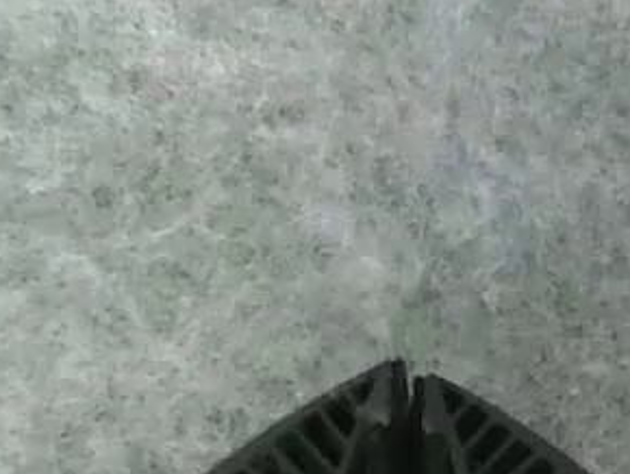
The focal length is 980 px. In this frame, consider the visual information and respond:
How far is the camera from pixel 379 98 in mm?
136

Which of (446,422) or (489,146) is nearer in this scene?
(446,422)

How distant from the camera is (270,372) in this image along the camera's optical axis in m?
0.133

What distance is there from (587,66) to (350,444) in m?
0.063

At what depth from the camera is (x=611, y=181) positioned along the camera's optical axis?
0.435 ft

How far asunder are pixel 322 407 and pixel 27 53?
0.211 ft

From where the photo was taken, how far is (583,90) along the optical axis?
0.134 metres

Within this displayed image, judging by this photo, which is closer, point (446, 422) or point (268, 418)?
point (446, 422)

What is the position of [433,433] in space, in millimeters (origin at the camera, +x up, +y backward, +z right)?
(-22, -111, 13)

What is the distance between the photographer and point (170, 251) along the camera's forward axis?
0.136m

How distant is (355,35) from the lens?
137 millimetres

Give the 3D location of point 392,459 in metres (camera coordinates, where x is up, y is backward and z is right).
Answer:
(-0.026, -0.116, 0.009)

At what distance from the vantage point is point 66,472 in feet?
0.440

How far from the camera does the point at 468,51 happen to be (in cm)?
13.6

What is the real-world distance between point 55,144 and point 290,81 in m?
0.032

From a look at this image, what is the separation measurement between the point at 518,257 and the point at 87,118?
61 mm

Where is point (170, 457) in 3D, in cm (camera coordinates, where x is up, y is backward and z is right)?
(-2.9, -13.3, -1.9)

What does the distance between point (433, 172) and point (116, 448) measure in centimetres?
5.5

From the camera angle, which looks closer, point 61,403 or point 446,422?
point 446,422

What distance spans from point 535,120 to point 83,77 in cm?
6.2

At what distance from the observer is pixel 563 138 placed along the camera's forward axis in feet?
0.439
